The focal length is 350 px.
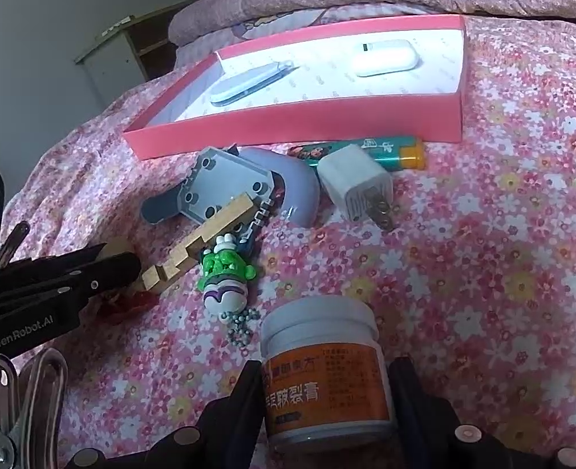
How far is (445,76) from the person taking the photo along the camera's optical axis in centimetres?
22.9

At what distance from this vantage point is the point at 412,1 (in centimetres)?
59.9

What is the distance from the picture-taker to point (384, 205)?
0.16 meters

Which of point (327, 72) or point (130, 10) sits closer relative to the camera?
point (327, 72)

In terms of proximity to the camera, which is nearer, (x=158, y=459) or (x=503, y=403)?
(x=158, y=459)

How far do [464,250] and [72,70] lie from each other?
183.5 centimetres

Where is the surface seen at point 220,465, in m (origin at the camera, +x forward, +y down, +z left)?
(0.066, 0.051, 0.017)

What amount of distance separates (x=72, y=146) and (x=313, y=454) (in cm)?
57.8

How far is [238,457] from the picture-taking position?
0.07 m

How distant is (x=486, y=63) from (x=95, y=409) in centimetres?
35.8

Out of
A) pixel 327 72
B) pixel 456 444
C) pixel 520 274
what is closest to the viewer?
pixel 456 444

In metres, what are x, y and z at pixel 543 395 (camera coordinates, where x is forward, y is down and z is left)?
(0.085, 0.051, -0.084)

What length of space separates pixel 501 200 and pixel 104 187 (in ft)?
1.09

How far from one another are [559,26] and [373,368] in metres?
0.57

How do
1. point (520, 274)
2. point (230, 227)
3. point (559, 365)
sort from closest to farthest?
1. point (559, 365)
2. point (520, 274)
3. point (230, 227)

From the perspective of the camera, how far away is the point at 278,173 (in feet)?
0.60

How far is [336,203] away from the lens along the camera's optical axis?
0.544 ft

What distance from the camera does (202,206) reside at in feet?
0.69

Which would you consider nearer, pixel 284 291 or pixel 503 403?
pixel 503 403

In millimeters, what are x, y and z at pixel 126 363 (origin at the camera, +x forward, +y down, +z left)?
(163, 64, 87)

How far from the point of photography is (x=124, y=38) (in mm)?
1227

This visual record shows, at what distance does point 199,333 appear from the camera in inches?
6.30

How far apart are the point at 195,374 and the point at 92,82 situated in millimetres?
1798
